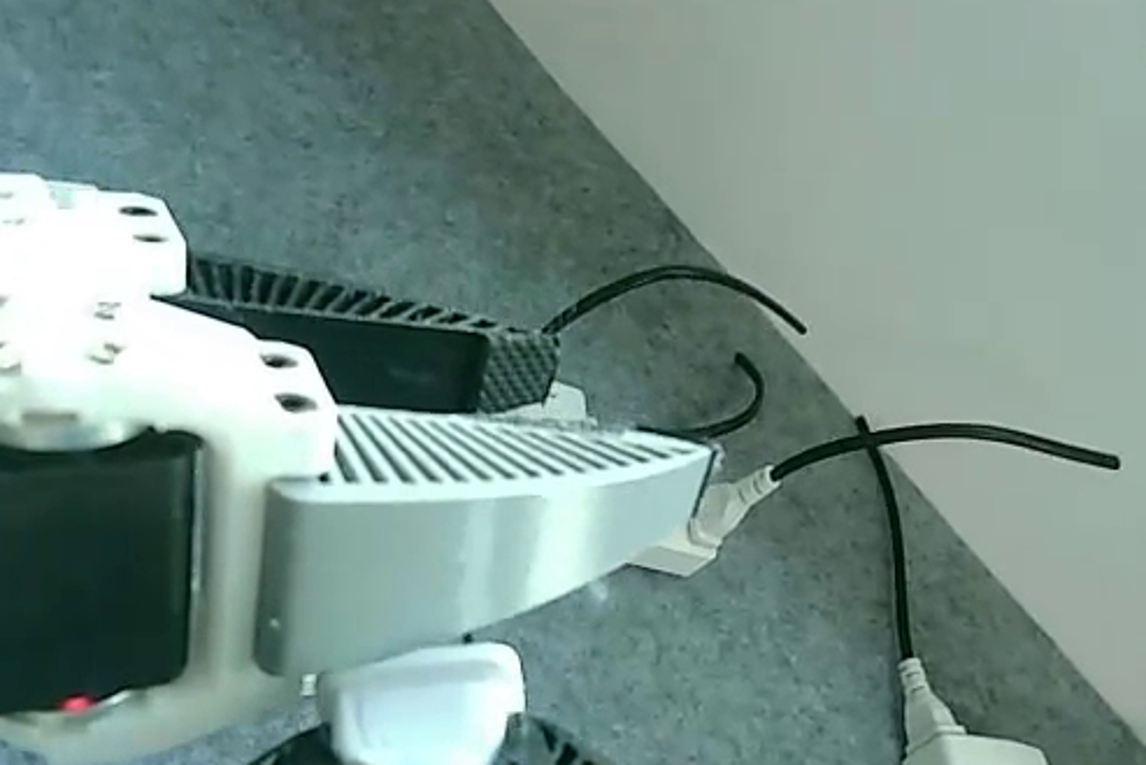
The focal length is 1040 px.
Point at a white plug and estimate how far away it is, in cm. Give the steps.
Position in the image: (682, 554)
Opposite edges: (662, 570), (767, 468)
Apparent size = sqrt((767 - 662)^2 + (570 - 468)^2) = 146 px
True size ≈ 5.5 cm
Depth = focal length * true size / apparent size = 1040 * 5.5 / 146 = 39.2 cm
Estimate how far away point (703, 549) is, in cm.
39.9
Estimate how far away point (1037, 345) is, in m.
0.422
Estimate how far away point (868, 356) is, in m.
0.479
